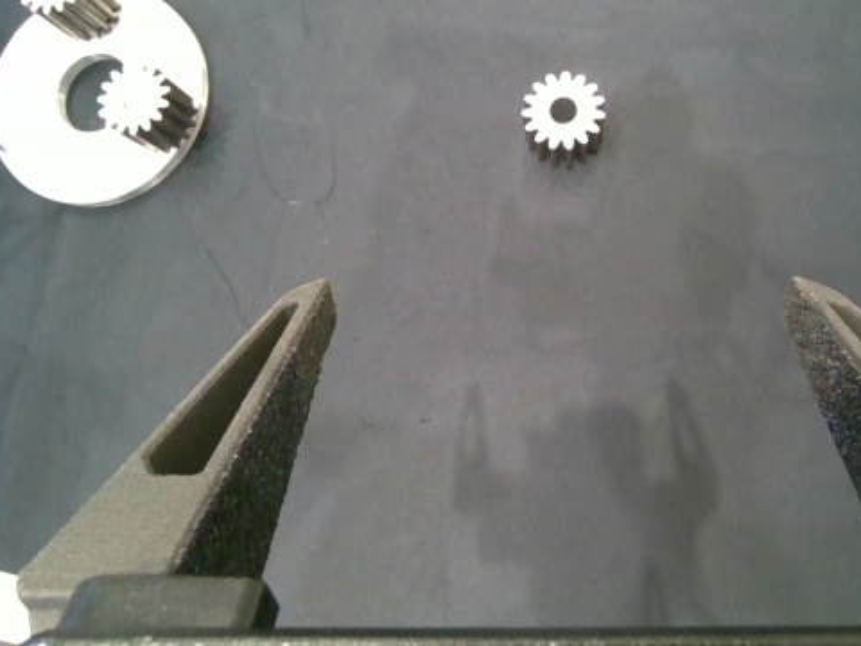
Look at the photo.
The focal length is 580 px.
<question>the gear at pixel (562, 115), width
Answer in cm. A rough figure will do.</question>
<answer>4 centimetres</answer>
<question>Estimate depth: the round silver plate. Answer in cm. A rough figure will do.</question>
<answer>34 centimetres</answer>
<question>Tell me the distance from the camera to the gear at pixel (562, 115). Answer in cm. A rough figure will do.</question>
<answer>31 centimetres</answer>
